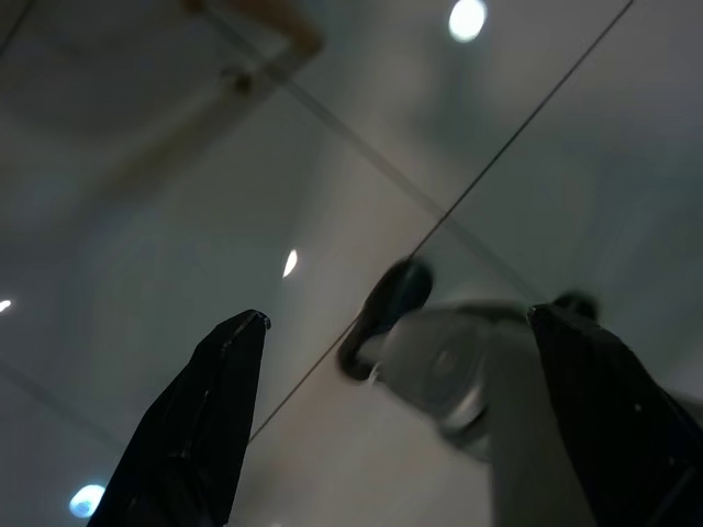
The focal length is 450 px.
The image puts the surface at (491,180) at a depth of 0.58 meters.
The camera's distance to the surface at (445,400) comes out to 0.26 meters.
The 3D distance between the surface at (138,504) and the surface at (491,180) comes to 0.57 meters.
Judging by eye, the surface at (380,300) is 0.57 meters from the camera.
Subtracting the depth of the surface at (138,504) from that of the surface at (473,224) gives 0.52 meters.
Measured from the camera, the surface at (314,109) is 0.56 meters away.
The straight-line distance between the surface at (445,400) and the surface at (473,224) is 0.37 meters.
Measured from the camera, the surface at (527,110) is 0.56 meters away.
